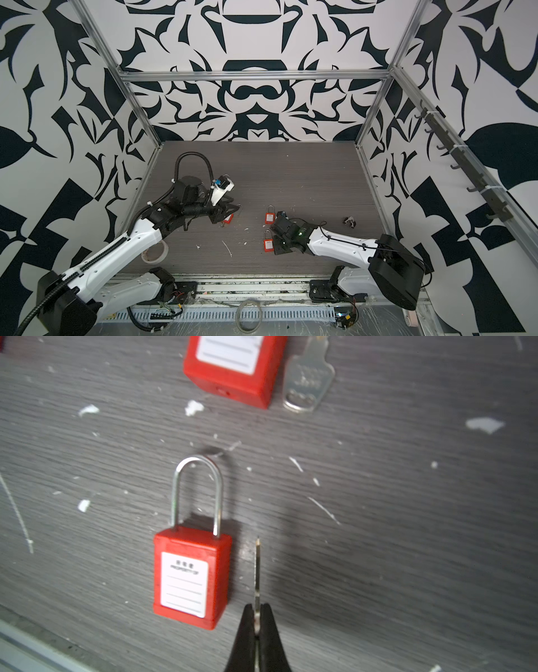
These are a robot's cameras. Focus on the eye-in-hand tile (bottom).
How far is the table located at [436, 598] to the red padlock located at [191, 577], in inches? Roughly 4.9 in in a straight line.
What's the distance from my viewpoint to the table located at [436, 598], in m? The table located at [436, 598] sits about 0.093 m away.
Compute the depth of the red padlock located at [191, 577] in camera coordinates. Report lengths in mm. The camera is 99 mm from the red padlock located at [191, 577].
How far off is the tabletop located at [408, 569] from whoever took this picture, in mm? Approximately 94 mm.
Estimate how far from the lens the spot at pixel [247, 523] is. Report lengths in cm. Estimated at 11.0 cm.
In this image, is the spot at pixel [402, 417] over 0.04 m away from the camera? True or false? true
